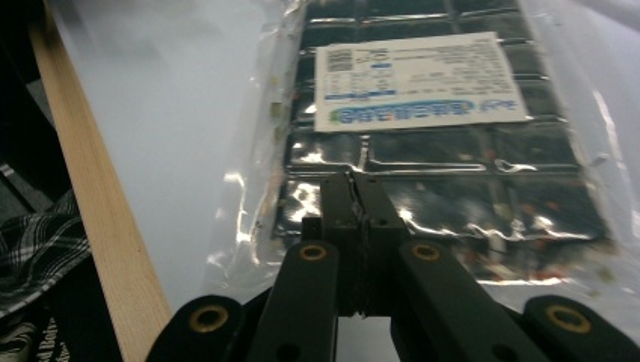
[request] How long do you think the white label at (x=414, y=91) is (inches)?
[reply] 3.7
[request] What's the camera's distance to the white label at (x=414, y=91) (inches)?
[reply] 6.1
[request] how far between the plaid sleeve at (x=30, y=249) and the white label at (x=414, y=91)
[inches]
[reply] 12.0
